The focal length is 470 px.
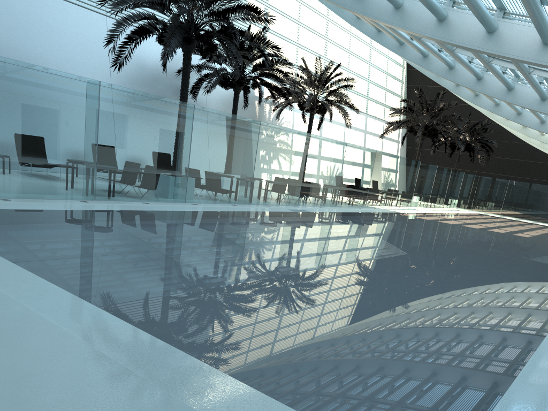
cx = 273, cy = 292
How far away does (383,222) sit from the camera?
55.4ft

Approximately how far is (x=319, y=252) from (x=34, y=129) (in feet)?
20.8

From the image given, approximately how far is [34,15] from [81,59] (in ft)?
5.96

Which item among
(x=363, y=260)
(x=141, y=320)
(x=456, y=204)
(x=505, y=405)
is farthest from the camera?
(x=456, y=204)

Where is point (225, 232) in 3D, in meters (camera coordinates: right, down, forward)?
(-1.02, -1.25, 9.75)

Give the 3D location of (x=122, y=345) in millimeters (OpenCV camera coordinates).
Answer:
(-1212, 424, 3728)

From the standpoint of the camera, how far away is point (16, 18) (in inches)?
583

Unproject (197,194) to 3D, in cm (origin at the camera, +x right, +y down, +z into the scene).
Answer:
(-223, -284, 1357)

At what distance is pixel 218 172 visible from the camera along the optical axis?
13987 mm

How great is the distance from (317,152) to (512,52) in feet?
33.5

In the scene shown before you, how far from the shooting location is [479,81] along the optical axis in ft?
45.2

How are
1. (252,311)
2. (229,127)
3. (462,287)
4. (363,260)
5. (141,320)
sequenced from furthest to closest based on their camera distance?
1. (229,127)
2. (363,260)
3. (462,287)
4. (252,311)
5. (141,320)

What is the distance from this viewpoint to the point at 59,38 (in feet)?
52.3

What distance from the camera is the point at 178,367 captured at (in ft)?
11.5

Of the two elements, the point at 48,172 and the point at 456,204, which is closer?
the point at 48,172

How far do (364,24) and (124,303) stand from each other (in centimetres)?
1495

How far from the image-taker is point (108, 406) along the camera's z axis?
281cm

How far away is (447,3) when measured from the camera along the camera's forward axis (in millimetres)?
8512

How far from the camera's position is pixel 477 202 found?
36160 millimetres

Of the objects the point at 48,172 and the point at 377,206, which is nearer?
the point at 48,172

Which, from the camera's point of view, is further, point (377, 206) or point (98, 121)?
point (377, 206)

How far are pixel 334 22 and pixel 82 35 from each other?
18881mm

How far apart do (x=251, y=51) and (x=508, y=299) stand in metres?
15.6
